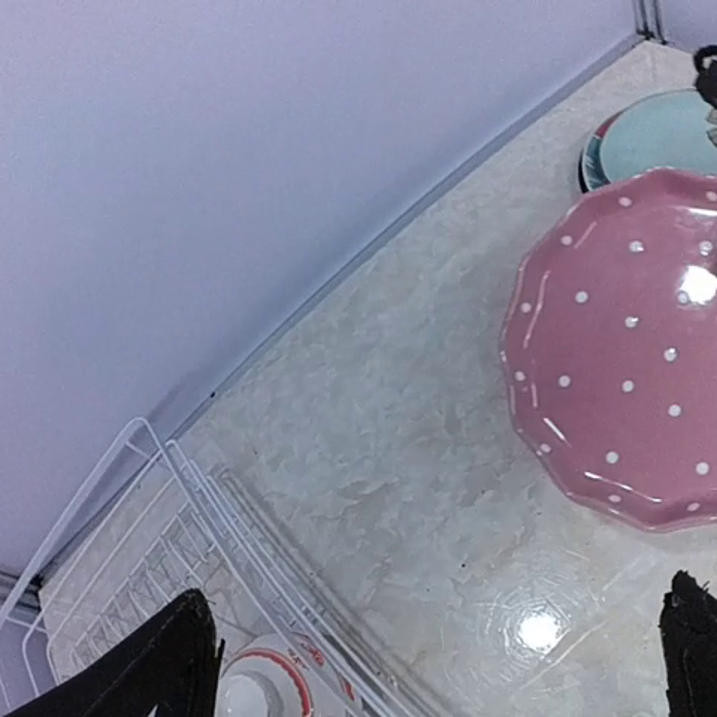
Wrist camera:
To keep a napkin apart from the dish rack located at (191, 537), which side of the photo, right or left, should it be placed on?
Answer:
right
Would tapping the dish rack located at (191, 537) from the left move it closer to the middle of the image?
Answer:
yes
